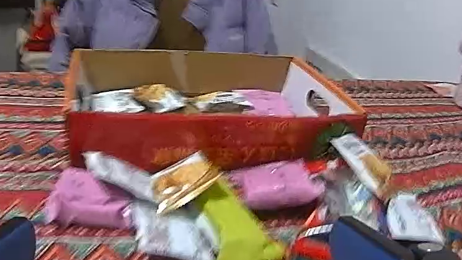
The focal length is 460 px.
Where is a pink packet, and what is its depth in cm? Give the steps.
Pixel: (279, 185)
Opposite edges: (236, 190), (318, 180)
Size in pixels = √((318 − 236)² + (190 − 180)²) = 83 px
Real size ≈ 7.7 cm
Depth = focal length × real size ÷ size in pixels = 460 × 7.7 ÷ 83 = 42.7 cm
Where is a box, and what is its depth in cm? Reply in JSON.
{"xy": [145, 139], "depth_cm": 45.4}
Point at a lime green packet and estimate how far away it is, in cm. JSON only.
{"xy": [245, 246], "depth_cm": 35.3}
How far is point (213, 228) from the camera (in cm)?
37.7
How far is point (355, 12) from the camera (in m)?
1.41
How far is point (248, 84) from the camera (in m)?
0.69
